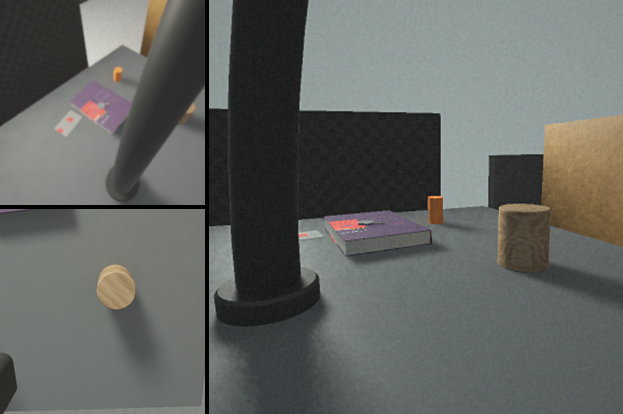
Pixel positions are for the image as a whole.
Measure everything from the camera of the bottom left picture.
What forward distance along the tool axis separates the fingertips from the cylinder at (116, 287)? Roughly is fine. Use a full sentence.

The remaining forward travel before the fingers are even with the cylinder at (116, 287) is 11in.

